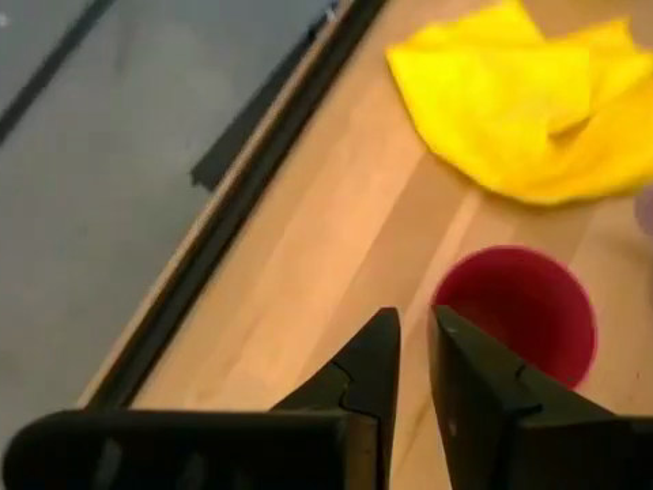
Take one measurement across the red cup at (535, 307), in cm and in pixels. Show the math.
Real size ≈ 7.0 cm
Opposite edges: (460, 261), (595, 345)
Size in pixels = √((595 − 460)² + (345 − 261)²) = 159 px
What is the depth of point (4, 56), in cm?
148.8
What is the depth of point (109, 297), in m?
1.247
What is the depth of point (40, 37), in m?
1.502
